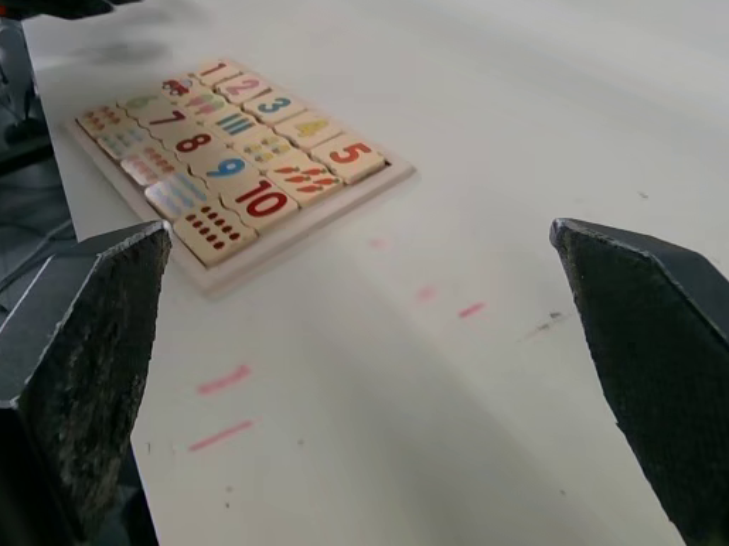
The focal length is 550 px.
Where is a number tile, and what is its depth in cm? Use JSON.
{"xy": [213, 231], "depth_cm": 26.3}
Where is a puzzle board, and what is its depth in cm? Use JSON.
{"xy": [221, 156], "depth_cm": 30.8}
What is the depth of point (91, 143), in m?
0.337
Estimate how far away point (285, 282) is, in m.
0.239
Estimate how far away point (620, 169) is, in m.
0.269
